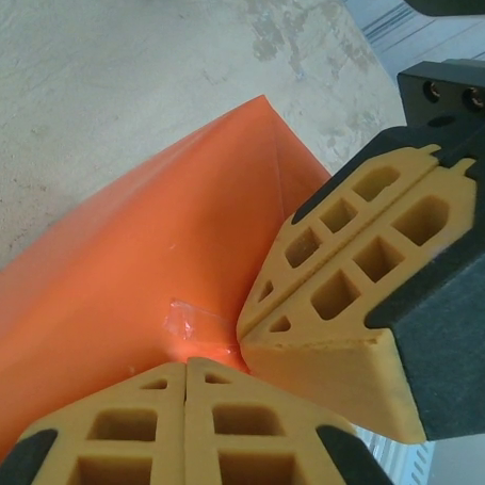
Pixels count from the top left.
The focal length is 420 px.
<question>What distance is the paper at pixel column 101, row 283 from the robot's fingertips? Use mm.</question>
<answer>29 mm</answer>
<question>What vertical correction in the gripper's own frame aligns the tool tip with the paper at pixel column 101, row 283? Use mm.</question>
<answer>up by 22 mm</answer>
